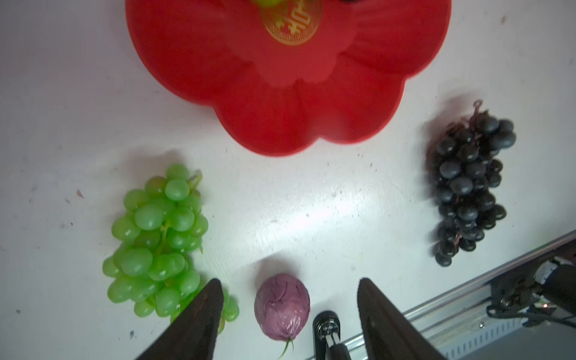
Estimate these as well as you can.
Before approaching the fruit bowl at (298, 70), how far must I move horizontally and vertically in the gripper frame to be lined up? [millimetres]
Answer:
Move 11mm right and 86mm up.
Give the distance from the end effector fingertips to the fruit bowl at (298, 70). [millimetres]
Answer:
Something like 186mm.
